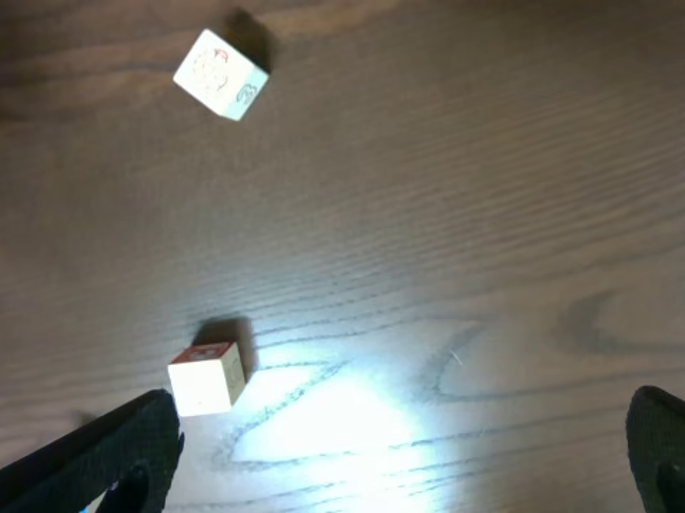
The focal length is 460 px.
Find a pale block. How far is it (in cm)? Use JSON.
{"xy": [220, 77], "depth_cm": 22.5}
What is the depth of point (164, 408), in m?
0.092
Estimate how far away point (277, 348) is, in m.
0.279
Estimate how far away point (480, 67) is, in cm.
25.3
